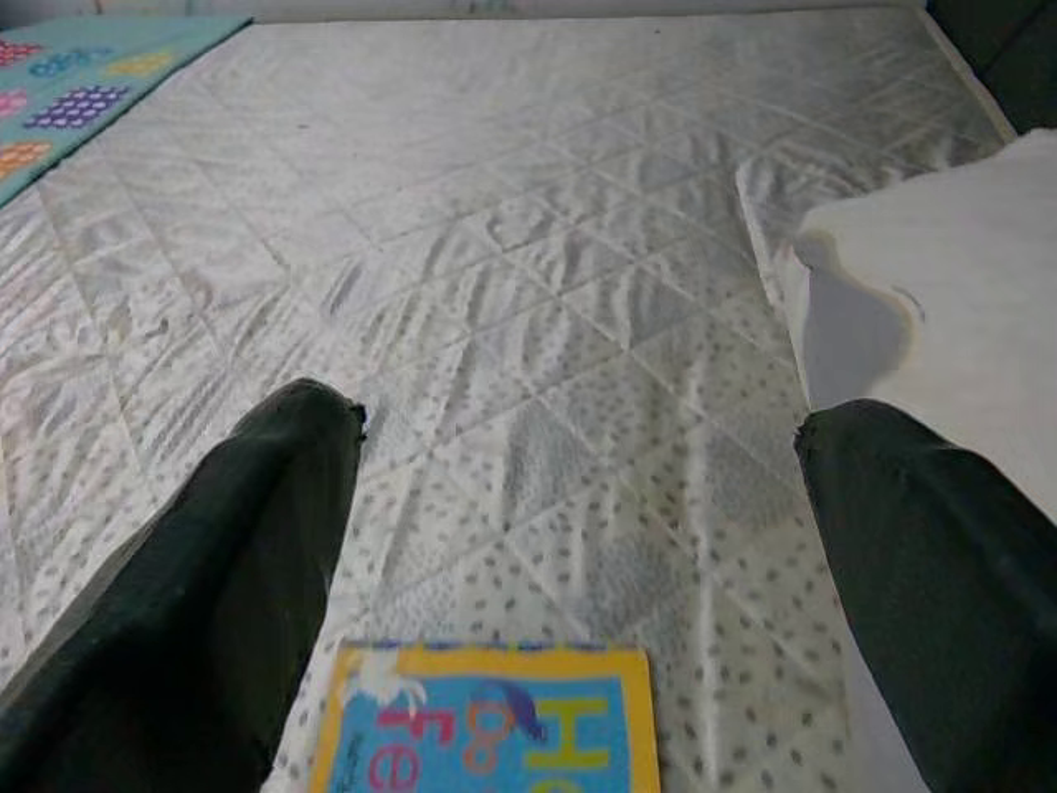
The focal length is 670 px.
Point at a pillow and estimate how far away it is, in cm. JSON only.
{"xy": [919, 284], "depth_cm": 42.7}
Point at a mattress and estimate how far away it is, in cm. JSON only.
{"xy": [471, 223], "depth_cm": 76.3}
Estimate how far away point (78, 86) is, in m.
1.15
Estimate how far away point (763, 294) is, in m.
0.65
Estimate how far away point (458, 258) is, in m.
0.72
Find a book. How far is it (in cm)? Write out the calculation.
Position in the image: (420, 717)
Edges: (324, 718), (653, 718)
Apparent size = 653 - 324 = 329 px
Real size ≈ 19.1 cm
Distance = focal length * real size / apparent size = 670 * 19.1 / 329 = 38.9 cm
